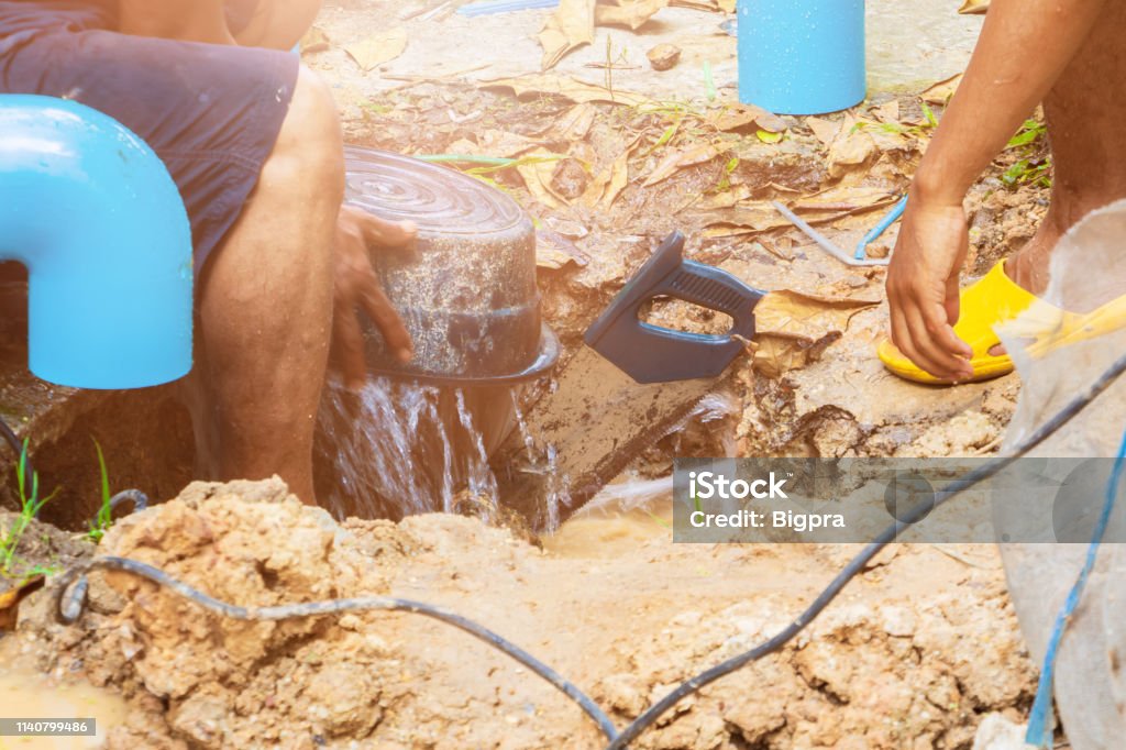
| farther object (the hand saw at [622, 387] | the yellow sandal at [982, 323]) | The hand saw. |
